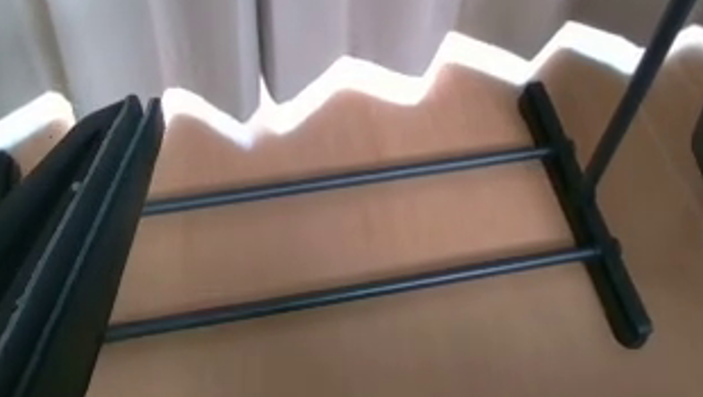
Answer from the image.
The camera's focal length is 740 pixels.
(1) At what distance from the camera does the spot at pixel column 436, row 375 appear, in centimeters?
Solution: 88.3
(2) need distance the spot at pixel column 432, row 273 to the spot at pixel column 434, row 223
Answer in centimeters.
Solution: 8.1
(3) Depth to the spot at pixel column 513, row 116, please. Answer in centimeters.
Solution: 110.7
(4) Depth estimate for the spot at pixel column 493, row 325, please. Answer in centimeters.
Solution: 91.9
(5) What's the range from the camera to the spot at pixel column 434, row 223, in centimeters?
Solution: 99.7
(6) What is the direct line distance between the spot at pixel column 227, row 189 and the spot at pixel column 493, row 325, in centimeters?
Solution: 39.0
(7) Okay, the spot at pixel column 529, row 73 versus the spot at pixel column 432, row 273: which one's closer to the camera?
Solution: spot at pixel column 432, row 273
